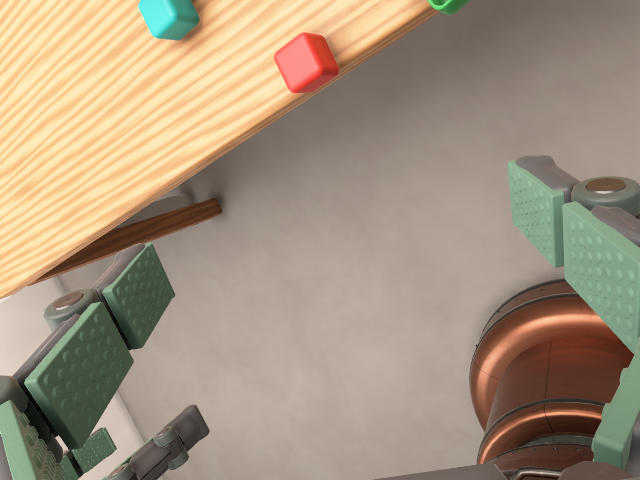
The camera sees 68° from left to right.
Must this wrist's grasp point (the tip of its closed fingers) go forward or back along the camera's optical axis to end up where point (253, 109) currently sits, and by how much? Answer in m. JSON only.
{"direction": "forward", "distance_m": 0.434}

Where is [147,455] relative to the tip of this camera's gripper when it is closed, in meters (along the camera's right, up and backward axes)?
(-0.122, -0.149, -0.153)

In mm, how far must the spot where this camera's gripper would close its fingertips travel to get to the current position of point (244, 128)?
484

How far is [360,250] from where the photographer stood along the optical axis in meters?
1.41

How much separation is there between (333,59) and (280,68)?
0.198 ft

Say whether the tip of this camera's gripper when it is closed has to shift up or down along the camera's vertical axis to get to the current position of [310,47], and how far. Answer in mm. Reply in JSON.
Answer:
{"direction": "up", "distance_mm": 201}

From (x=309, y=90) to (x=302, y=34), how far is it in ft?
0.21

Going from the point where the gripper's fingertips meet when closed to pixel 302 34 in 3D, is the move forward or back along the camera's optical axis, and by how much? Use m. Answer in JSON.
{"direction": "forward", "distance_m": 0.324}

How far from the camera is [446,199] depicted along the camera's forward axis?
1249 millimetres

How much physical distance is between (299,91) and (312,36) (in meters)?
0.06

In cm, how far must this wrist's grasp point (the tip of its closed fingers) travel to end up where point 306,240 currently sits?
132.3

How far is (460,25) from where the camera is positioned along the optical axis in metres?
1.12

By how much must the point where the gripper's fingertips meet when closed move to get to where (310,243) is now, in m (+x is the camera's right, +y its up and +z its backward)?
(-0.033, -0.012, -1.318)

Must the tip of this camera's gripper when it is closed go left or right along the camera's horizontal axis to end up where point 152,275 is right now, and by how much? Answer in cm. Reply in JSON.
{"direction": "left", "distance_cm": 6.4}

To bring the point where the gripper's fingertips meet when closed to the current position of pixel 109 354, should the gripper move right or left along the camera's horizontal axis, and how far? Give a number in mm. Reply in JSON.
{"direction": "left", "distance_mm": 65}

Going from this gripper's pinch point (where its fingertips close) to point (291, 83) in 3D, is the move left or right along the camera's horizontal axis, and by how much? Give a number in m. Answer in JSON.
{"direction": "left", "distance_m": 0.034}

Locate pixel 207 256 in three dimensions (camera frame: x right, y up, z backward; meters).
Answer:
(-0.409, -0.060, -1.713)

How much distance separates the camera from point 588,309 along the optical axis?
99.2 centimetres

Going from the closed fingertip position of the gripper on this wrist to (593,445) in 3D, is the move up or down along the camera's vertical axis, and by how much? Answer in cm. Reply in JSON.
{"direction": "down", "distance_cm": 3.0}

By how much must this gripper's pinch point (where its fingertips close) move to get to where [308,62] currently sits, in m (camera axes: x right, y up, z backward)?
(-0.015, 0.187, -0.328)
